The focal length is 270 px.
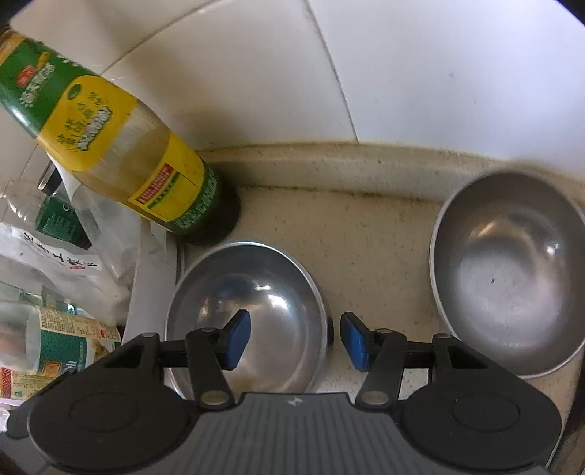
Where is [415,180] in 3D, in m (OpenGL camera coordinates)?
(0.081, 0.049, -0.166)

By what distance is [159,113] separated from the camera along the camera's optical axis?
184 mm

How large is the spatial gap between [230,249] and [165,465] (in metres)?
0.141

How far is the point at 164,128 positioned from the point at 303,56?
95 mm

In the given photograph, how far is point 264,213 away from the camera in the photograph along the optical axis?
230mm

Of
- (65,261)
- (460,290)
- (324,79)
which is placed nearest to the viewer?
(324,79)

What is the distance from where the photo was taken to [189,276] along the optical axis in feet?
0.539

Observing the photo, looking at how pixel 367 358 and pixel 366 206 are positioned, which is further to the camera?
pixel 366 206

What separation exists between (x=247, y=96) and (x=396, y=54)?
0.097 m

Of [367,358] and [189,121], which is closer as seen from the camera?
[367,358]

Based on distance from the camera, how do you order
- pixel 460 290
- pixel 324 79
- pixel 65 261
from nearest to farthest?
pixel 324 79 → pixel 460 290 → pixel 65 261

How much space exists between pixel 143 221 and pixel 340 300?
165mm

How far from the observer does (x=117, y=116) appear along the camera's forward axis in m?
0.111

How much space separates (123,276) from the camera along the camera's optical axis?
19.3 centimetres

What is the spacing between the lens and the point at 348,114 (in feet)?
0.486

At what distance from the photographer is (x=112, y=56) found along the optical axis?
4.74 inches

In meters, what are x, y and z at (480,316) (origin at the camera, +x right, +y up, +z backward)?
(0.119, -0.041, -0.141)

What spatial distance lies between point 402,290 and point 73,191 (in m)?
0.284

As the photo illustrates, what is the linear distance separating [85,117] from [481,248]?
24.9cm

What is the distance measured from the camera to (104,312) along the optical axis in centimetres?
19.0

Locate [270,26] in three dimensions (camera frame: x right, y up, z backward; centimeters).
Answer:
(-1.2, 11.0, -9.8)

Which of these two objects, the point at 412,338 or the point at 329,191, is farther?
the point at 329,191

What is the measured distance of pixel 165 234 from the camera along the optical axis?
21.6cm
